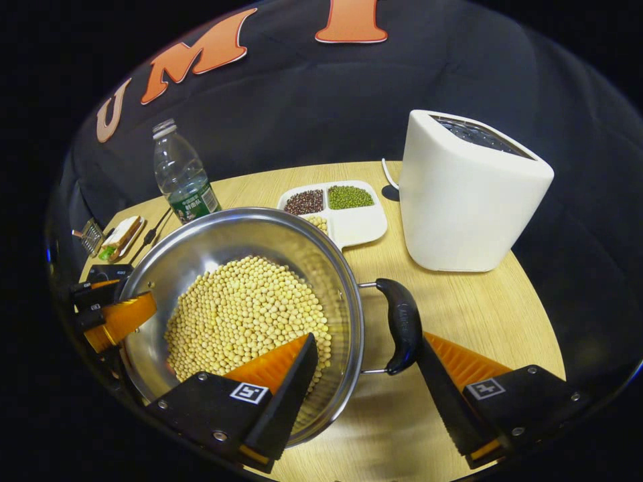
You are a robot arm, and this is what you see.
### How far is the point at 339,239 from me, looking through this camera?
9.6 inches

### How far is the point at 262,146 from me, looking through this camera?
19.0 inches

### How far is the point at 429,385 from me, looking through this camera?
3.3 inches

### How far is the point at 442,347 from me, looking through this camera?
3.8 inches

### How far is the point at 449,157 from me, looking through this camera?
4.8 inches

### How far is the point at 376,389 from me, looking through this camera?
5.0 inches

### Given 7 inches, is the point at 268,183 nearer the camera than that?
no

